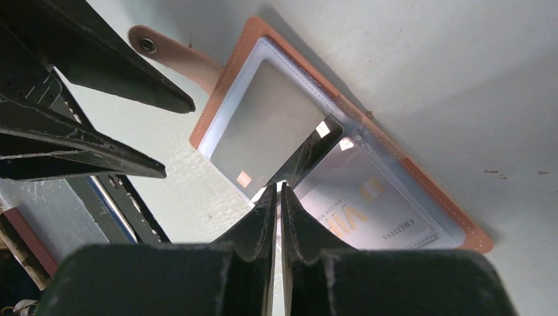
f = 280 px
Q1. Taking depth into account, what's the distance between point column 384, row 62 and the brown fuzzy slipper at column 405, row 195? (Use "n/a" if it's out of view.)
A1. n/a

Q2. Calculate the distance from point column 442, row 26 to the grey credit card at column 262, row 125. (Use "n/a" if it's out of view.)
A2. Just about 0.095 m.

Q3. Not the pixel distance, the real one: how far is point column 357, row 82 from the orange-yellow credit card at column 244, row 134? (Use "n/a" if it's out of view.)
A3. n/a

